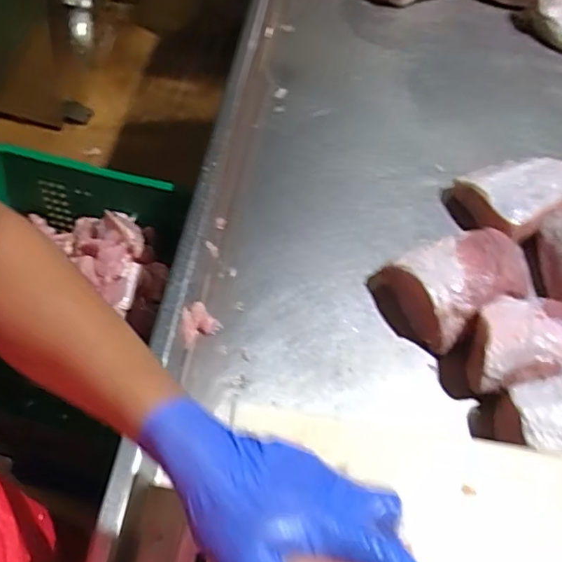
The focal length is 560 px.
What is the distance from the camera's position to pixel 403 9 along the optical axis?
1.126 m

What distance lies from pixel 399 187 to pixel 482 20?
1.588ft

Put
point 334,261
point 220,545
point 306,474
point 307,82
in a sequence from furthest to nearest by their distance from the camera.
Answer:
point 307,82, point 334,261, point 306,474, point 220,545

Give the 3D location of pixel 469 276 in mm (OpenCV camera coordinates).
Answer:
(215, -2, 677)

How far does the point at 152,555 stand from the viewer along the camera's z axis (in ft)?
1.718

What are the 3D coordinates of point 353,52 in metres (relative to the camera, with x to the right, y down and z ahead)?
(0.120, -0.389, 1.030)

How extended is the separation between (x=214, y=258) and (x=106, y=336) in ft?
1.216

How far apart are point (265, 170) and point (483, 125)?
0.382 meters

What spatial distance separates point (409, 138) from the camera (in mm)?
926

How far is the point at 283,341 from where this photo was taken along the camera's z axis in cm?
67.7

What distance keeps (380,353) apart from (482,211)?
256mm

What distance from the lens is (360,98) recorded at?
3.156ft

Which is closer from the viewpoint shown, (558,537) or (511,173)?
(558,537)

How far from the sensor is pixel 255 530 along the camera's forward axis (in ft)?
0.986

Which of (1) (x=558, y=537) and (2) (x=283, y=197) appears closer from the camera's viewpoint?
(1) (x=558, y=537)

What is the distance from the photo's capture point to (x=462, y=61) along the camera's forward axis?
1053mm

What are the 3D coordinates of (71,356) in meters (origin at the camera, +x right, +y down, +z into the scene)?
(-0.137, 0.050, 0.350)

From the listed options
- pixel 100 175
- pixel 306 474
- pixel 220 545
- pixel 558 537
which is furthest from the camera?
pixel 100 175

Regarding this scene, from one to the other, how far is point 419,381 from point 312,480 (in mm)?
356

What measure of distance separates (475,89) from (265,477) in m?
0.886

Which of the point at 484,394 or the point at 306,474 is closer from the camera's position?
the point at 306,474

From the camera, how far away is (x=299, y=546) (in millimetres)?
306

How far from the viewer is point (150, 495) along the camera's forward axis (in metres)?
0.552
